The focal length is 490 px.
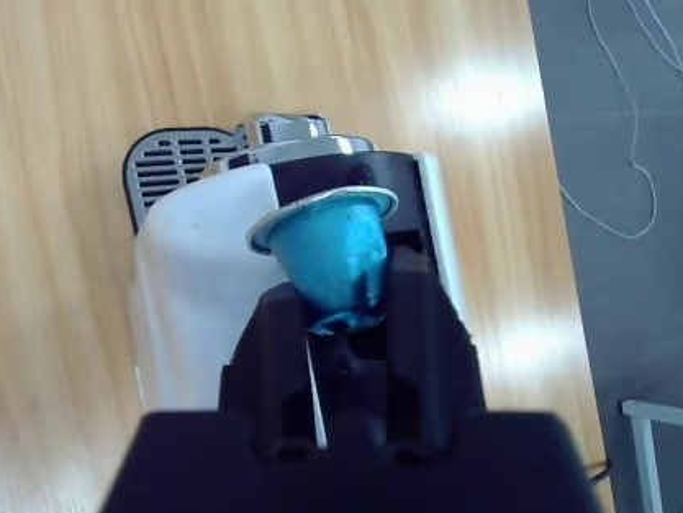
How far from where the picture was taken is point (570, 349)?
483 mm

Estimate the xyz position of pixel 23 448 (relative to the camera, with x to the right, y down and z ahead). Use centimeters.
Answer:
(-18.2, 10.9, 27.1)

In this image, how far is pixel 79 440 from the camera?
0.931ft

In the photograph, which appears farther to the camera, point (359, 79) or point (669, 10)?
point (669, 10)

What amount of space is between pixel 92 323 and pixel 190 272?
191 mm

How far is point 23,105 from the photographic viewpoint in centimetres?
29.5

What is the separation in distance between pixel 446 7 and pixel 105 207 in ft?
1.128

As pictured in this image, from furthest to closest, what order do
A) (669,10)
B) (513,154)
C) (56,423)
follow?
(669,10) > (513,154) > (56,423)

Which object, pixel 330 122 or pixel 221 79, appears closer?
pixel 221 79

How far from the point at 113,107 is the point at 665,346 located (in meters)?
2.050

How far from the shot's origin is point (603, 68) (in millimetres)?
1774

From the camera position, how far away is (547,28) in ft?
5.438

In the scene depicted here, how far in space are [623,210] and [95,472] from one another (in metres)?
1.888

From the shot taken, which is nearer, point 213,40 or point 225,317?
point 225,317

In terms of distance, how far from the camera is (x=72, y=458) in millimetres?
281

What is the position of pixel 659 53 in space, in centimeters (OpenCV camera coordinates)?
(124.5, -79.4, 195.2)

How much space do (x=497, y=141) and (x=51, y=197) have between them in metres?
0.371

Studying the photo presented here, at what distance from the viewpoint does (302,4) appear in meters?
0.390

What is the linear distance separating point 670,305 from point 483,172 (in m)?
1.793

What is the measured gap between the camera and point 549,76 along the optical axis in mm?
1637

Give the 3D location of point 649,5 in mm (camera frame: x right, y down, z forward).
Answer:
(1203, -977, 1956)

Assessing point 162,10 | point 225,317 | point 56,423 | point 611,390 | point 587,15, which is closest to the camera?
point 225,317

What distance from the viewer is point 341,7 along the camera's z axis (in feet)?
1.332
